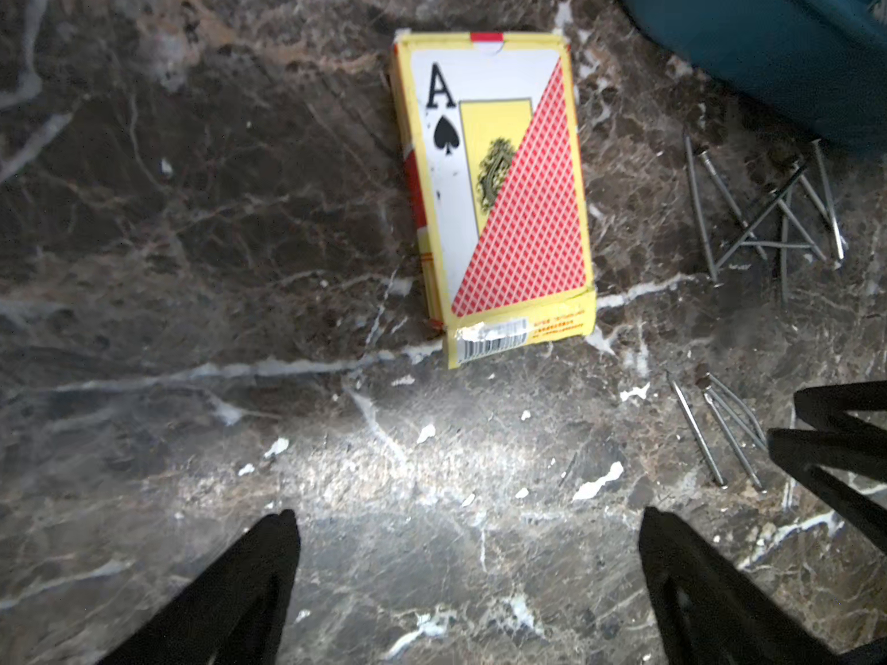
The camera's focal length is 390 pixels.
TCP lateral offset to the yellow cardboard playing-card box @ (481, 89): right by 4 millimeters
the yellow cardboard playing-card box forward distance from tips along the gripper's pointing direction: 89 millimeters
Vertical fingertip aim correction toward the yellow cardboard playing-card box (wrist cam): up
